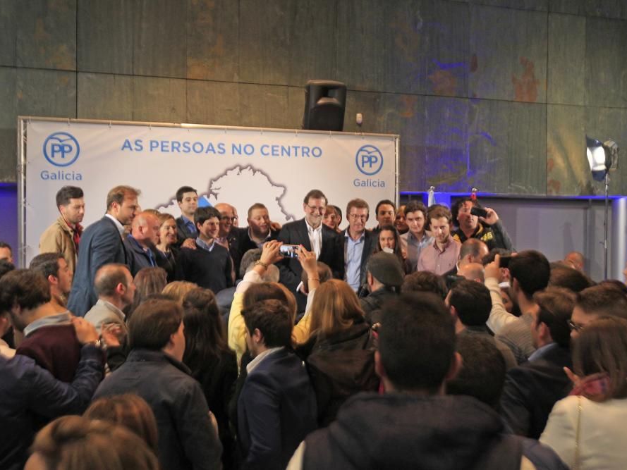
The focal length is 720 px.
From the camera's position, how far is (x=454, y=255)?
5691 millimetres

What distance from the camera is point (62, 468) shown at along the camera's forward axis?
1147 mm

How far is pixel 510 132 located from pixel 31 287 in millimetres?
7540

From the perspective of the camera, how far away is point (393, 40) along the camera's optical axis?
343 inches

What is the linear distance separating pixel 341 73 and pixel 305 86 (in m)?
0.58

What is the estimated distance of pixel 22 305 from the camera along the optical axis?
2637 millimetres

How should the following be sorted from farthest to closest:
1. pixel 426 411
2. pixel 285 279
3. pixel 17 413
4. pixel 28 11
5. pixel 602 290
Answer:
pixel 28 11
pixel 285 279
pixel 602 290
pixel 17 413
pixel 426 411

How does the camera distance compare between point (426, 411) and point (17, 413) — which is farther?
point (17, 413)

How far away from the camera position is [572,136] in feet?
30.7

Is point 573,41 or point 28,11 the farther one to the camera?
point 573,41

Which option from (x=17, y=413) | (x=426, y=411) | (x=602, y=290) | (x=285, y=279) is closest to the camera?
(x=426, y=411)

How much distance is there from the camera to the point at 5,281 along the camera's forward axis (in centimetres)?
265

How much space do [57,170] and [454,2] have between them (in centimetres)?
519

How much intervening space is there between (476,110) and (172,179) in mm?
4052

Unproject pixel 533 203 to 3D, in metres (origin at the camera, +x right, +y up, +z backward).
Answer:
(2.85, 0.41, -9.35)

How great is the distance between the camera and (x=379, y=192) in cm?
771

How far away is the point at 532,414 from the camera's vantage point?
7.96 feet

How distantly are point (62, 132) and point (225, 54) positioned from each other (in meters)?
2.20

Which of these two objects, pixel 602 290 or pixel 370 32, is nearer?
pixel 602 290

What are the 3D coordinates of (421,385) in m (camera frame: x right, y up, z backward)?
(0.21, -0.29, -1.40)

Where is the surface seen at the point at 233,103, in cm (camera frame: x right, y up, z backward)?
(-91, 150, -823)

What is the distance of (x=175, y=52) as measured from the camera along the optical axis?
8.01m

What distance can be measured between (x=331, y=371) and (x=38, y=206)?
4.89 meters
